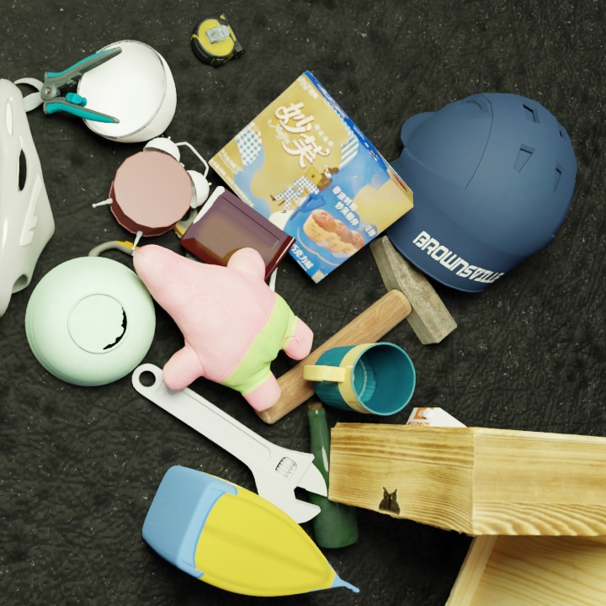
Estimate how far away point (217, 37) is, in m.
0.97
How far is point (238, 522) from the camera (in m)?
0.81
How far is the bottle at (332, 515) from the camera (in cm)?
94.9
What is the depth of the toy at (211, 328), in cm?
87.9
